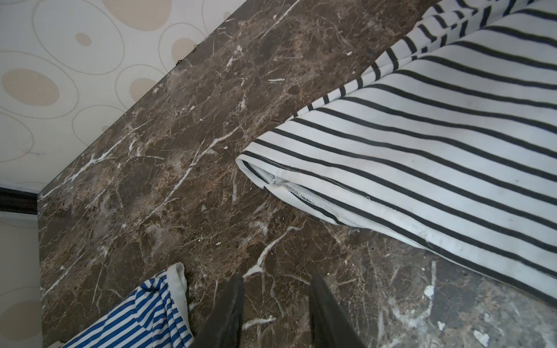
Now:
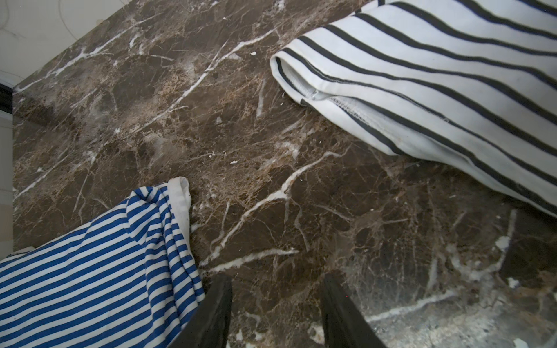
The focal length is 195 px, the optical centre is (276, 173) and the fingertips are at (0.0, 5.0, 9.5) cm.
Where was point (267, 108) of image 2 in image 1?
[240, 193]
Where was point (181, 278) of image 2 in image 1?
out of view
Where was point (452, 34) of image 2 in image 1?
[366, 125]
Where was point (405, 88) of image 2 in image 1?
[336, 174]
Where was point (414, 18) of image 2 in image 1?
[335, 118]
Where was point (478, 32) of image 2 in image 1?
[382, 122]
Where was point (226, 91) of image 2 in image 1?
[207, 181]
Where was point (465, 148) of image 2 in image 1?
[384, 219]
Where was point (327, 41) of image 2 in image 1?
[276, 140]
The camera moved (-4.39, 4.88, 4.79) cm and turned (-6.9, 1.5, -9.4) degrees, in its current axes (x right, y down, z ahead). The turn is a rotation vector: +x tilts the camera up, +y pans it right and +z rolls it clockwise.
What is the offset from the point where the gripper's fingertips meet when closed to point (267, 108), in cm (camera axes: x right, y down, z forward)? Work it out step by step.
Same point in image 1: (240, 193)
Lens distortion: small, but non-square pixels can throw off triangulation
Depth: about 20.0 cm
Right of the camera: about -0.9 cm
Down from the camera: about -6.2 cm
From the fingertips = (right, down, depth) - fingertips = (-0.9, -6.2, 20.0) - (0.0, 5.0, 9.5) = (-0.9, -11.2, 10.5) cm
Between the fingers? no
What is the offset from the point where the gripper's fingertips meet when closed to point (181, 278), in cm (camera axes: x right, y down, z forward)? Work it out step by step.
Same point in image 1: out of view, so can't triangulate
Depth: about 16.0 cm
Right of the camera: about -7.8 cm
Down from the camera: about 8.0 cm
From the fingertips = (right, down, depth) - fingertips = (-7.8, 8.0, 16.0) - (0.0, 5.0, 9.5) = (-7.8, 3.0, 6.5) cm
Between the fingers? no
